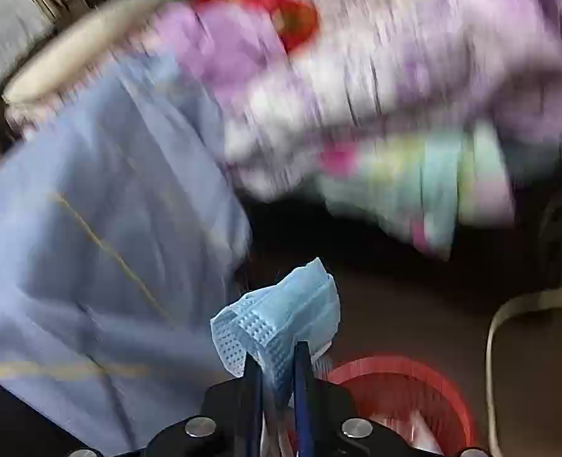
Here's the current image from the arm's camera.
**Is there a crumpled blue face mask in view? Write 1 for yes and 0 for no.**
1

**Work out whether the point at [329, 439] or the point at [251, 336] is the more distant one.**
The point at [251, 336].

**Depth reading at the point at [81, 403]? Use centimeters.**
19.9 centimetres.

